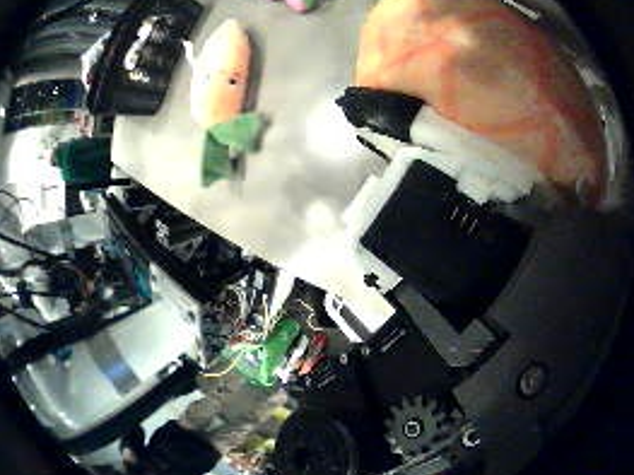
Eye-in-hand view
1. Looking at this photo, what's the depth of the spot at column 157, row 88? In cm, please. Format: JSON
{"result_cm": 18.3}
2. what depth is the spot at column 280, row 112 at
In cm, please. Format: JSON
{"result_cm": 16.8}
3. Estimate the distance that separates the spot at column 348, row 63 and the spot at column 157, row 88. In cm, please. Format: JSON
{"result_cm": 34.8}
4. Can you tell me which is farther away, the spot at column 348, row 63 or the spot at column 157, row 102? Format: JSON
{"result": "spot at column 157, row 102"}
